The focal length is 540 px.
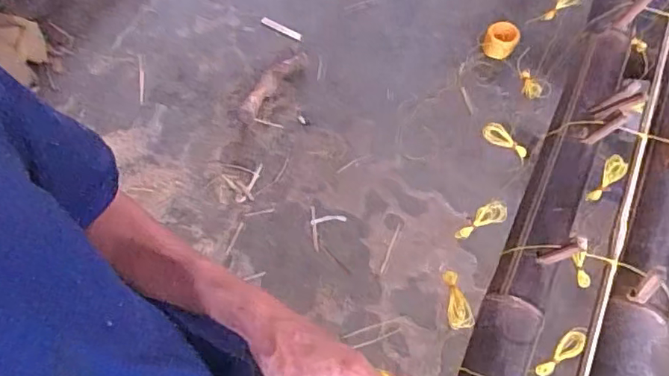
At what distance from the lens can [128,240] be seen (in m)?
0.425

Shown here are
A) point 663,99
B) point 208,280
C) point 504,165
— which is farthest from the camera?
point 504,165

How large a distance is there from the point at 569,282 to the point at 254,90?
104.8 cm

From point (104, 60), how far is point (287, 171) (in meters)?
0.737

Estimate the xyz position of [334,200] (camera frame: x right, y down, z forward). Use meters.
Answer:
(-0.001, 0.035, 1.545)

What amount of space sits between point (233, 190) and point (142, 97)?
0.449 m

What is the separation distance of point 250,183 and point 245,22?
62.3 cm

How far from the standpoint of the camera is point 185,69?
1737 mm

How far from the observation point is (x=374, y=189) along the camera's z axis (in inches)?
62.03

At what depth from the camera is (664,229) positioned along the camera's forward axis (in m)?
0.560

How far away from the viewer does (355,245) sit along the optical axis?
146.7cm

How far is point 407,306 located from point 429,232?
0.213 m

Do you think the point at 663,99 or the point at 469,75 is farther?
the point at 469,75

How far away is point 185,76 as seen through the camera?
68.26 inches

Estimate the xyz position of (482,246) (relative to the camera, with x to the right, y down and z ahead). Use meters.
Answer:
(0.400, 0.158, 1.450)

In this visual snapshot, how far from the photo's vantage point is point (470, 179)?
5.120 feet

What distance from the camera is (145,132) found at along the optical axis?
1624 mm

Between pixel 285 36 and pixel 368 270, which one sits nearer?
pixel 368 270

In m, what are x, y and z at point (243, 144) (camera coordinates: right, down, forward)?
(-0.272, -0.131, 1.610)

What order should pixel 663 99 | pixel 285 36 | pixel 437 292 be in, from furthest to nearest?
pixel 285 36 → pixel 437 292 → pixel 663 99

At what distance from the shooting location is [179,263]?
0.421 meters

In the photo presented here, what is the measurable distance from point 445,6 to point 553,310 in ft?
3.826

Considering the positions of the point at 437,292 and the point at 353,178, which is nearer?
the point at 437,292
